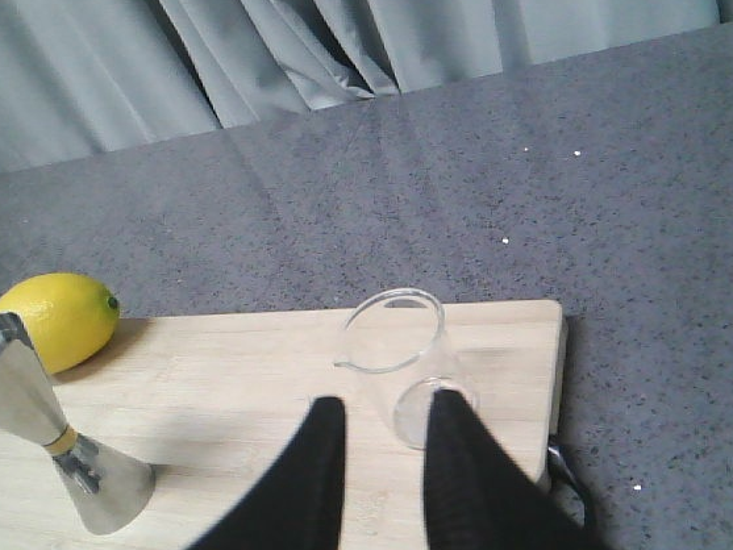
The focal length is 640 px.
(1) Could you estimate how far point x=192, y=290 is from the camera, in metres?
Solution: ~0.514 metres.
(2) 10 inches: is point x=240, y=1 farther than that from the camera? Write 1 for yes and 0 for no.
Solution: 1
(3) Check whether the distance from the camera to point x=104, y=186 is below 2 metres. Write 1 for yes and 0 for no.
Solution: 1
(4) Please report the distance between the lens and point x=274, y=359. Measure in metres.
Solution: ~0.386 metres.
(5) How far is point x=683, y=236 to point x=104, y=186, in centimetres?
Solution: ~63.1 centimetres.
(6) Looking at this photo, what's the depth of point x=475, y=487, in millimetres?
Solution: ~82 millimetres.
